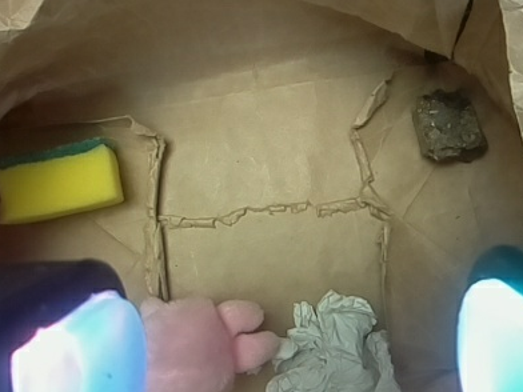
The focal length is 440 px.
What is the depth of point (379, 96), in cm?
21.7
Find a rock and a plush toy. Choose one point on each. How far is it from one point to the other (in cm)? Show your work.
Rock: at (448, 126), depth ≈ 20.0 cm
Plush toy: at (199, 350), depth ≈ 16.5 cm
Offset in the image plane ≈ 13.7 cm
Depth offset = 20.0 - 16.5 = 3.5 cm
Straight-line distance = √(offset in the image plane² + depth offset²) = √(13.7² + 3.5²) = 14.1 cm
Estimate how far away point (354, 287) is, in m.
0.210
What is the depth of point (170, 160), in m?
0.220
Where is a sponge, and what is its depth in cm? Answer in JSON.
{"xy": [56, 182], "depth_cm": 19.3}
